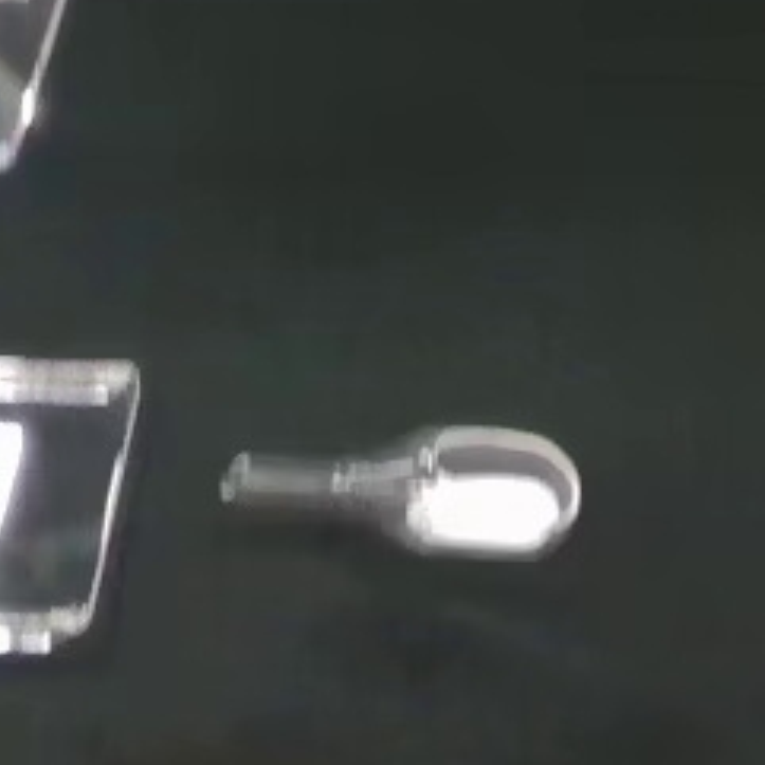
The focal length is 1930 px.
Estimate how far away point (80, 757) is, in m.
0.518
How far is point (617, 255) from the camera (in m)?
0.667
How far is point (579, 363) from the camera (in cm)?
63.0
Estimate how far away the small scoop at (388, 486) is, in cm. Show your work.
Real size: about 10.7 cm
Endpoints: (224, 477), (579, 497)
Apparent size = sqrt((579 - 224)^2 + (497 - 477)^2) = 356 px
Depth = focal length * real size / apparent size = 1930 * 10.7 / 356 = 58.0 cm
